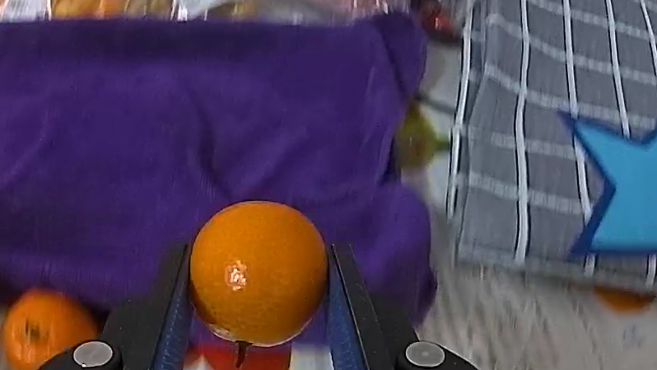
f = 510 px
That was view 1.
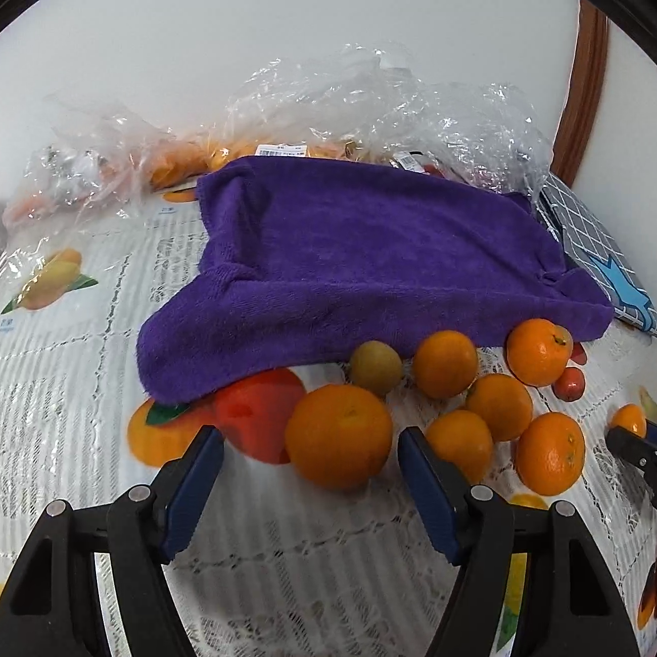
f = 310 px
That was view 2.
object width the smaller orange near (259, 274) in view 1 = 30 millimeters
